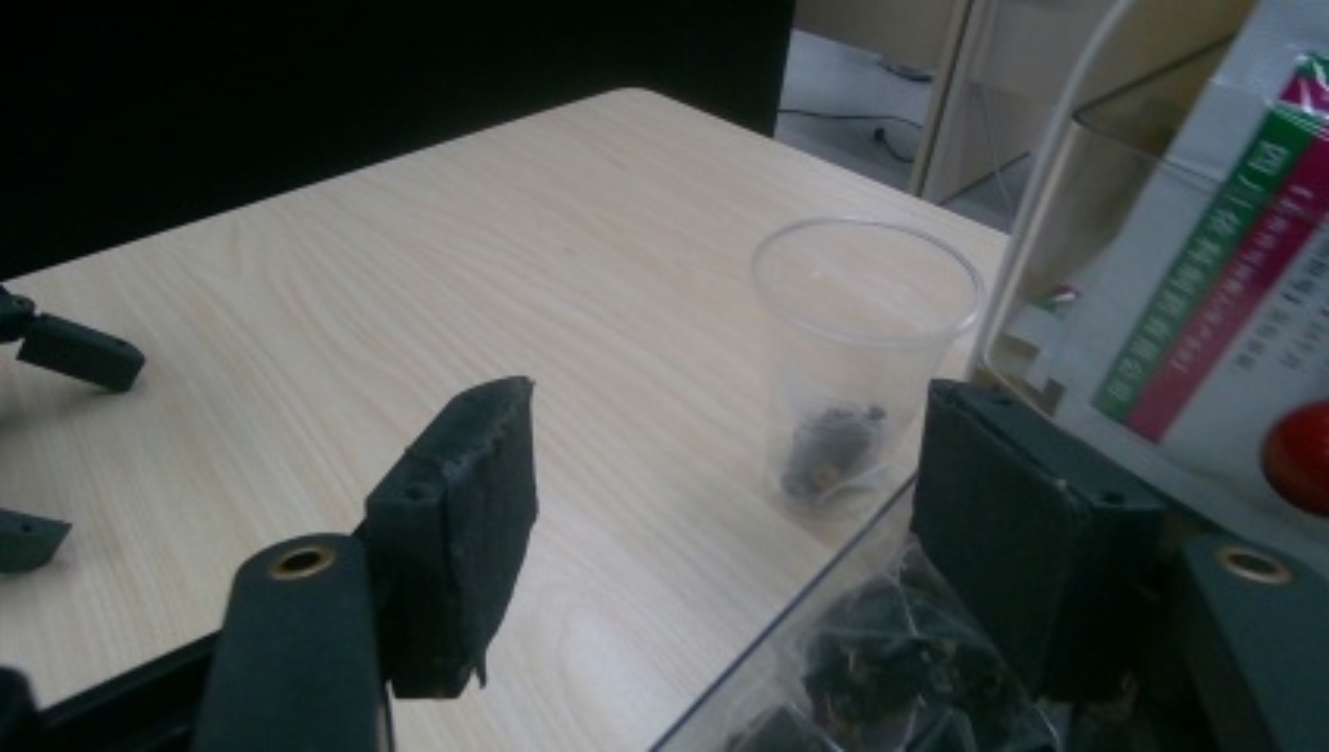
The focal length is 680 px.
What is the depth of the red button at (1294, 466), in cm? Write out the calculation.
Physical span ≈ 1.4 cm
Edge pixels: (1294, 412), (1294, 506)
Apparent span = 506 - 412 = 94 px
Depth = focal length × physical span / apparent span = 680 × 1.4 / 94 = 10.1 cm
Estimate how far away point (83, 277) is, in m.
0.383
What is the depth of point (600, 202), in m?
0.438
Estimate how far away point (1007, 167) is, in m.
1.755
